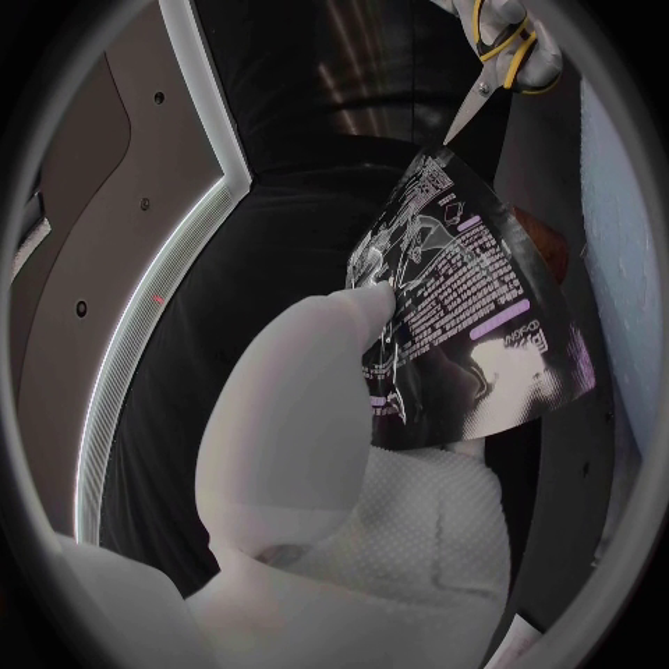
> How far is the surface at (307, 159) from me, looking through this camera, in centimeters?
103.9
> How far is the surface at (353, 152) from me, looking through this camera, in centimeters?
94.1
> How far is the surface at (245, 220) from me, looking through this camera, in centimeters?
106.7
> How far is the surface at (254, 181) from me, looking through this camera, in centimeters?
123.1
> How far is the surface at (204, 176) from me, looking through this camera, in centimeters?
91.0
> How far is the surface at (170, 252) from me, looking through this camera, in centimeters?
87.6
